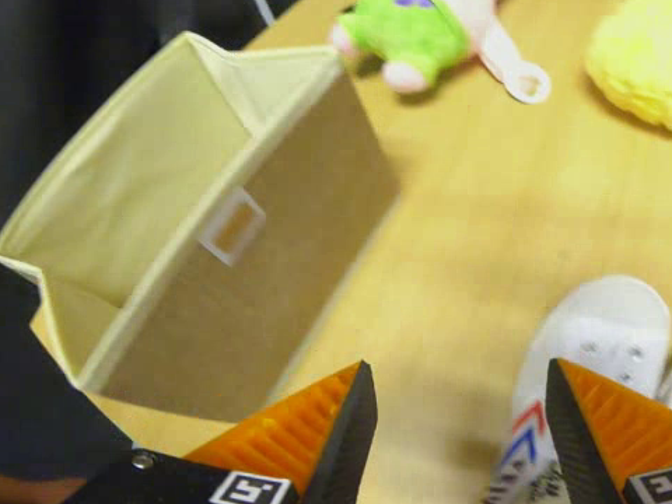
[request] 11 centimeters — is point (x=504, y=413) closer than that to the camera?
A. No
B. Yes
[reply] A.
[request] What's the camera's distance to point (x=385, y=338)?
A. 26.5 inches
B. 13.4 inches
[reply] B.
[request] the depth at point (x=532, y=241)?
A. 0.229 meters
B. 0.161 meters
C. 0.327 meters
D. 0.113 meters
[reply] C.
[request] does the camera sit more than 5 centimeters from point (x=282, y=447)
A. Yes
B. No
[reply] A.
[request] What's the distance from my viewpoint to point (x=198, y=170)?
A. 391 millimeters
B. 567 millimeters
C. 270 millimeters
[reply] A.
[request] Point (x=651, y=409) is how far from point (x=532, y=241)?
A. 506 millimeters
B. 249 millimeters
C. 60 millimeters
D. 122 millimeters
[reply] B.
